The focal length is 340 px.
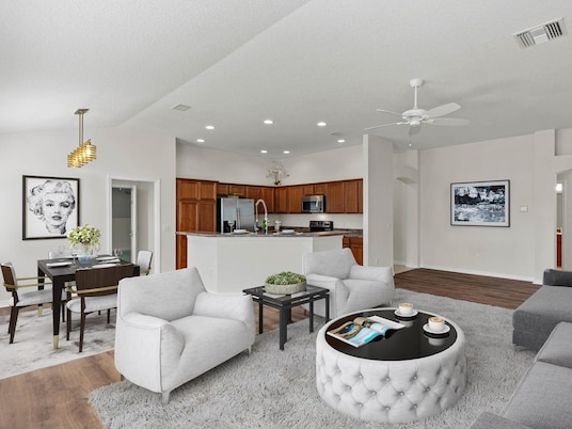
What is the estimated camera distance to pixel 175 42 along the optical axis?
2.86m

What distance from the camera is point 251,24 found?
8.70 feet

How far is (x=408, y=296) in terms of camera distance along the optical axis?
17.3 feet

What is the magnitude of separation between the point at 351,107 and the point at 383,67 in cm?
136

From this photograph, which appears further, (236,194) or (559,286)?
(236,194)

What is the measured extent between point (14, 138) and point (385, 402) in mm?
5983

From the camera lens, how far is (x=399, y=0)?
229cm

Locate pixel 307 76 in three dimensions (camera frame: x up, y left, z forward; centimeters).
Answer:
(150, -24, 370)

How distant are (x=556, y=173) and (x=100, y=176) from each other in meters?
7.94

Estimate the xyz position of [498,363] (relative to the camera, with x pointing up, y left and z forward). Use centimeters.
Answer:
(-127, -182, 284)

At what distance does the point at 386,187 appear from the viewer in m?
6.91

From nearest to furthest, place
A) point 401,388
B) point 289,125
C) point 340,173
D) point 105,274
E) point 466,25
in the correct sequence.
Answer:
point 401,388 < point 466,25 < point 105,274 < point 289,125 < point 340,173

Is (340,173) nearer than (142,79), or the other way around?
(142,79)

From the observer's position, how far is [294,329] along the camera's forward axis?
12.7 ft

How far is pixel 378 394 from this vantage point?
2.10m

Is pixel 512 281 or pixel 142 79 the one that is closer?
pixel 142 79

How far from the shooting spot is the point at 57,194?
5654 millimetres

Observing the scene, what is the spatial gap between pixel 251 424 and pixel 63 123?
4.97 meters

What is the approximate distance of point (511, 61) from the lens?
320 cm

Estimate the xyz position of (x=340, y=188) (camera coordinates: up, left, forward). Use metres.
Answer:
(0.61, -1.30, 7.97)

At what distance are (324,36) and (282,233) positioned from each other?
3.44m

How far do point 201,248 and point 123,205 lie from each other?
7.02ft

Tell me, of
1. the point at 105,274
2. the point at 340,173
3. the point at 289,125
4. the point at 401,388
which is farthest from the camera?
the point at 340,173
